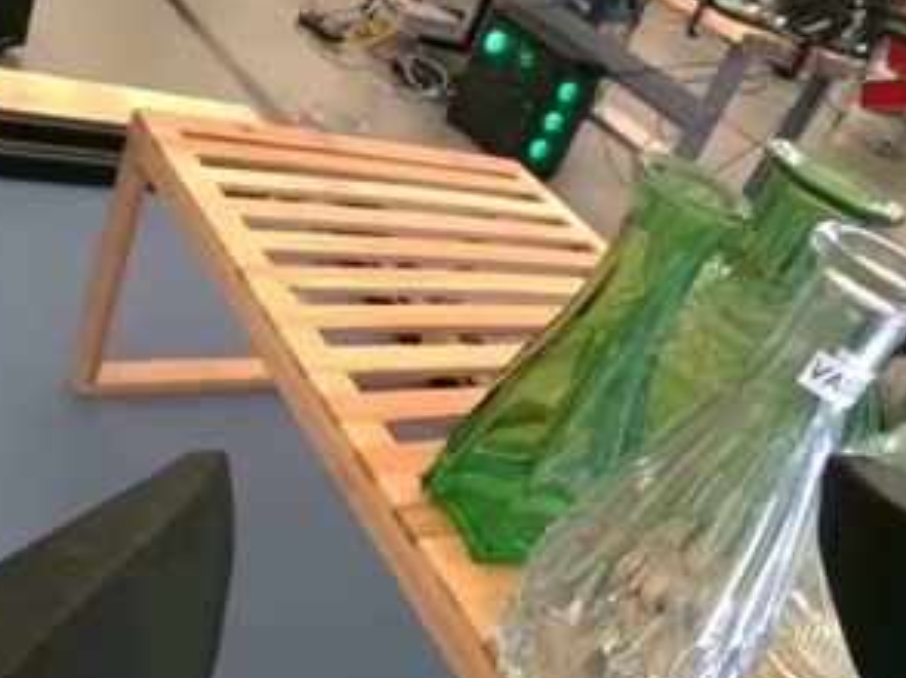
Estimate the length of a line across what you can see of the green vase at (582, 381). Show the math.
Real span ≈ 13.6 cm
Edges: (470, 549), (717, 181)
Apparent span = √((717 − 470)² + (549 − 181)²) = 443 px
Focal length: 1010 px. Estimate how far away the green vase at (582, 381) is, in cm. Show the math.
Depth = focal length × real span ÷ apparent span = 1010 × 13.6 ÷ 443 = 31.0 cm
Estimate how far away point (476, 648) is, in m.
0.291
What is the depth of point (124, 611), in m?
0.075
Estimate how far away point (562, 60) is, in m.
3.390
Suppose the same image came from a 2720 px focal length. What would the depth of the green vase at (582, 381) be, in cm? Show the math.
Depth = focal length × real span ÷ apparent span = 2720 × 13.6 ÷ 443 = 83.5 cm
